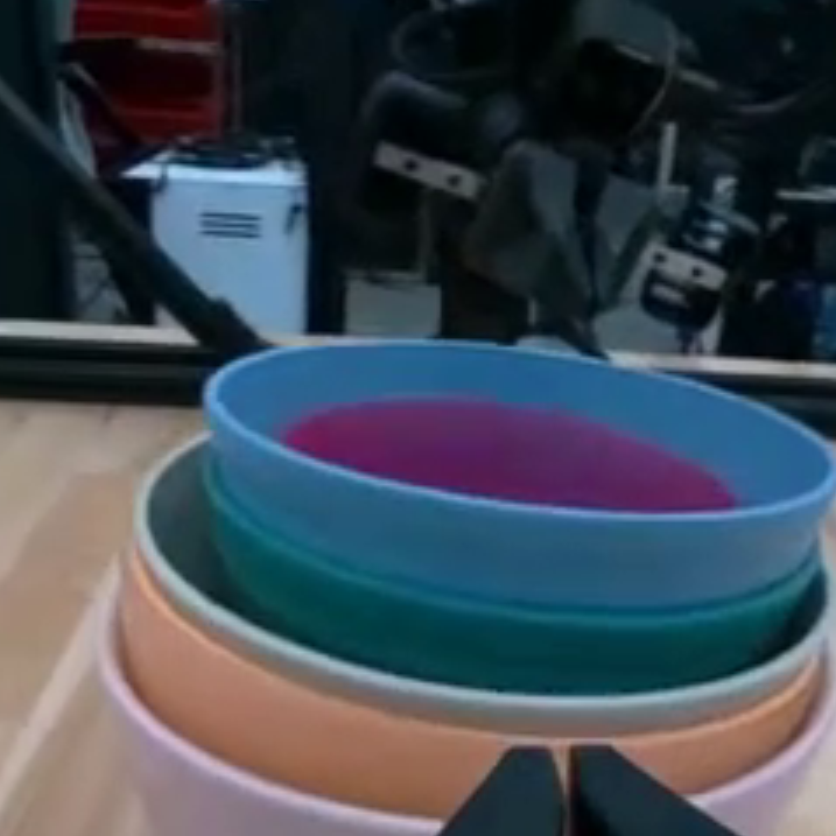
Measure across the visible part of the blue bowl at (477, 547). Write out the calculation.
Physical size ≈ 12.6 cm
Opposite edges: (215, 433), (821, 519)
Size in pixels = √((821 - 215)² + (519 - 433)²) = 612 px
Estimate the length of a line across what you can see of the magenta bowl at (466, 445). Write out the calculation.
Physical size ≈ 11.6 cm
Opposite edges: (297, 422), (723, 482)
Size in pixels = √((723 - 297)² + (482 - 422)²) = 430 px
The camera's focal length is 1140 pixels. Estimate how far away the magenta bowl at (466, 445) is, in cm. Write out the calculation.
Depth = focal length · physical size / size in pixels = 1140 · 11.6 / 430 = 30.8 cm
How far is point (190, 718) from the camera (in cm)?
22.9
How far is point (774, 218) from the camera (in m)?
2.51
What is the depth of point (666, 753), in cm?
21.5
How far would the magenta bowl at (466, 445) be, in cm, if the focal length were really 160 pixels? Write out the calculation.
Depth = focal length · physical size / size in pixels = 160 · 11.6 / 430 = 4.3 cm
